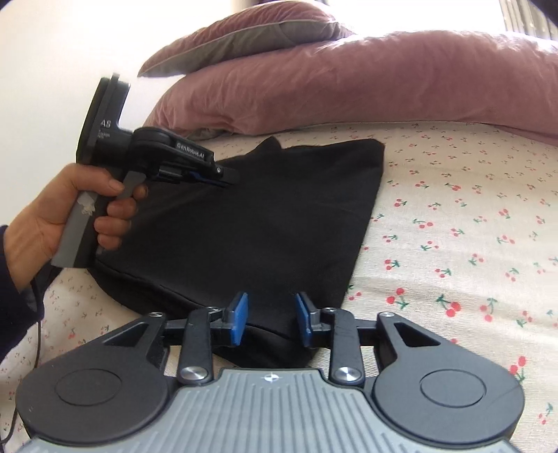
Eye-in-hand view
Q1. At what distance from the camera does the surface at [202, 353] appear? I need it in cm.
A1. The camera is 7 cm from the surface at [202, 353].

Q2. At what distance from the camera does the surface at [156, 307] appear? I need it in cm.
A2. The camera is 19 cm from the surface at [156, 307].

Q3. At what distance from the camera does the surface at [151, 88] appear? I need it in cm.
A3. The camera is 130 cm from the surface at [151, 88].

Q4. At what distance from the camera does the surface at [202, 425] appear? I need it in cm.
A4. The camera is 4 cm from the surface at [202, 425].

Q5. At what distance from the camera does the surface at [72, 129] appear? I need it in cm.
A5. The camera is 97 cm from the surface at [72, 129].

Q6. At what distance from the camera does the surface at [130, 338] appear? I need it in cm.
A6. The camera is 8 cm from the surface at [130, 338].

